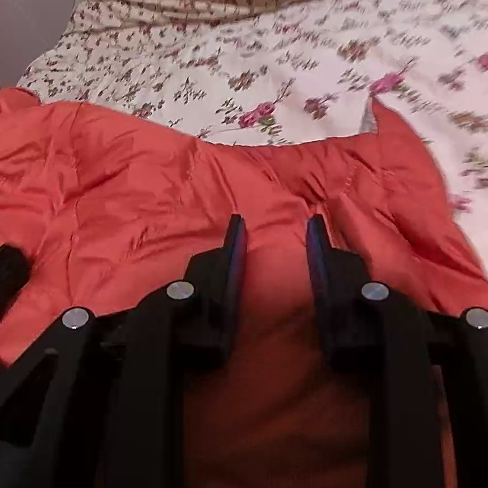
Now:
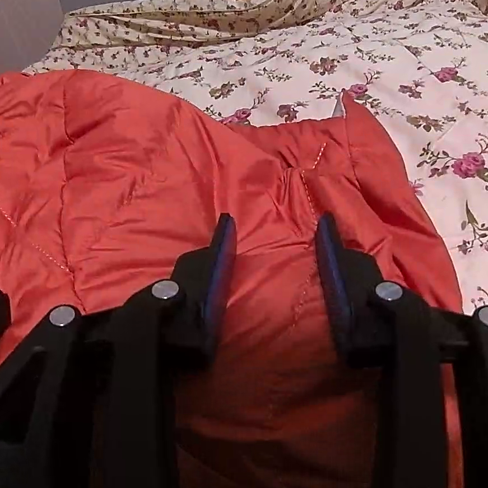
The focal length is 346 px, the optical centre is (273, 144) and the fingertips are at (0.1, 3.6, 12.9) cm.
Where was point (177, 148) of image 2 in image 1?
[191, 194]
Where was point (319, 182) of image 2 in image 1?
[348, 217]
